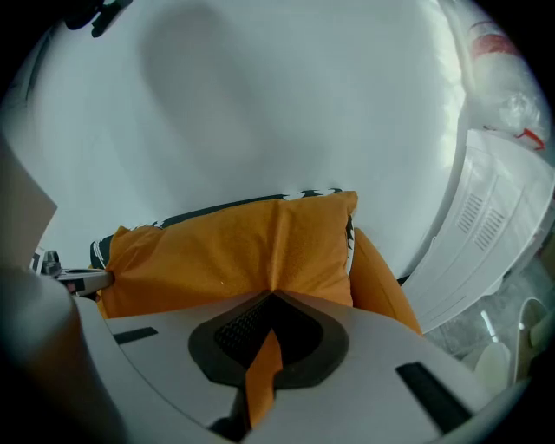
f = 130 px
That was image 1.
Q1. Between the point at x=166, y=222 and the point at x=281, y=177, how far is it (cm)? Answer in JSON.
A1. {"answer_cm": 33.8}

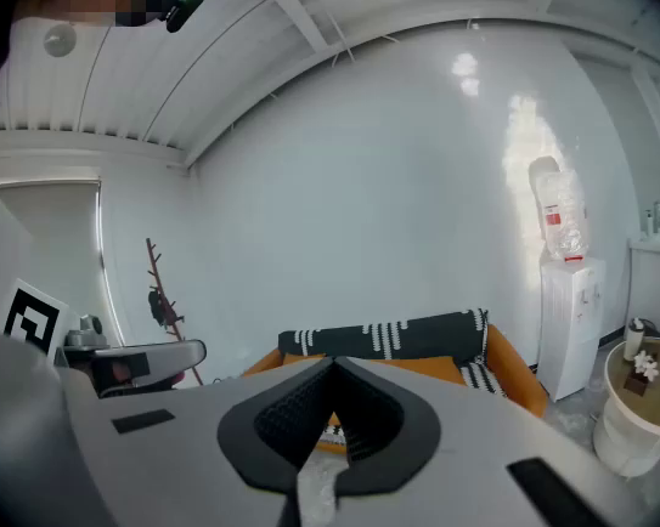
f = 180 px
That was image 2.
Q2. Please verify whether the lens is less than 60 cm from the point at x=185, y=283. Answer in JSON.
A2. {"answer": false}

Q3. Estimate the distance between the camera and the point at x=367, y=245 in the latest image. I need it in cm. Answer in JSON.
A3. {"answer_cm": 109.0}

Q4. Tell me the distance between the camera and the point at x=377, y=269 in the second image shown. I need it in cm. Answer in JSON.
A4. {"answer_cm": 108.6}

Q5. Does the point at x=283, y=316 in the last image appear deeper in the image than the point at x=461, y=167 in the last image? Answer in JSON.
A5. {"answer": true}

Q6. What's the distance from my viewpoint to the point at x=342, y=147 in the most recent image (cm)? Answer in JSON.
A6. {"answer_cm": 107.0}

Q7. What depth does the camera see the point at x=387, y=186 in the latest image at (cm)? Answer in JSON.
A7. {"answer_cm": 100.1}

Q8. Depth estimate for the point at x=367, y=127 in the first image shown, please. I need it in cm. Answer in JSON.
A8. {"answer_cm": 18.9}

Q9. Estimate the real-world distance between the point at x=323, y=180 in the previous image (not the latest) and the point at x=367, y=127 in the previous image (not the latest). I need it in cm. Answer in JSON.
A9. {"answer_cm": 14.4}

